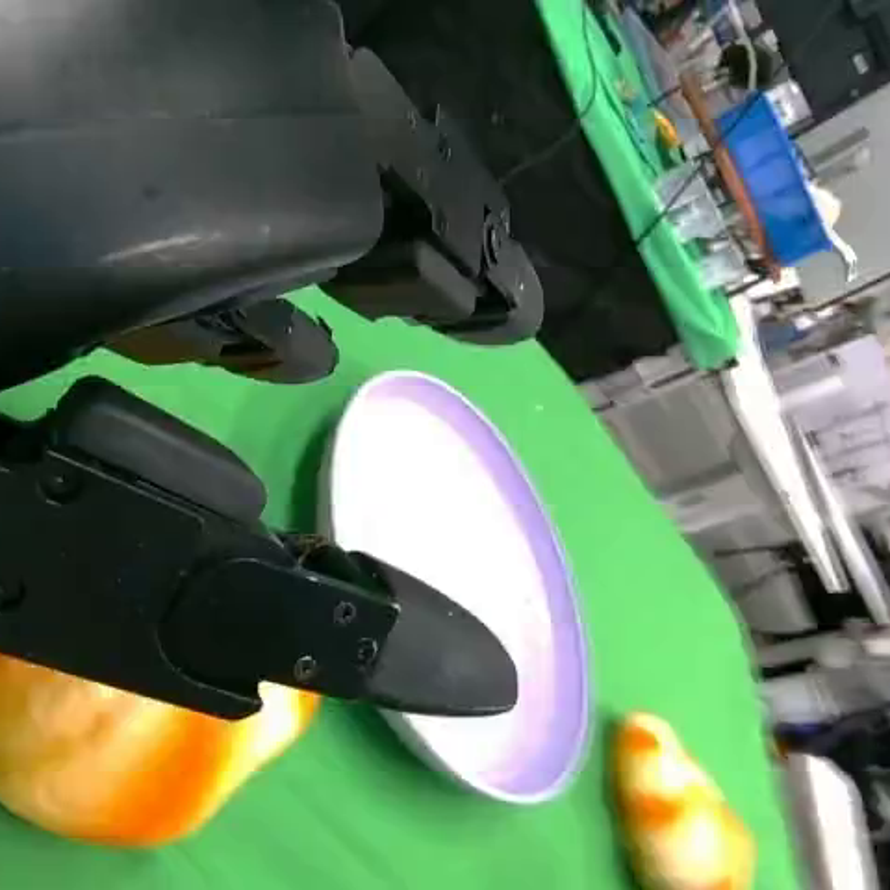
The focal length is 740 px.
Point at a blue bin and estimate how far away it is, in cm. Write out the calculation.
Location: (768, 156)
Opposite edges: (741, 102), (808, 256)
Apparent span = sqrt((808 - 741)**2 + (256 - 102)**2) = 168 px
Actual span ~ 24.0 cm
Depth = focal length * actual span / apparent span = 740 * 24.0 / 168 = 105.7 cm
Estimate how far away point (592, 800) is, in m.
0.383
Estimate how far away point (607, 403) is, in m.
1.187
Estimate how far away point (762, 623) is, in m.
3.719
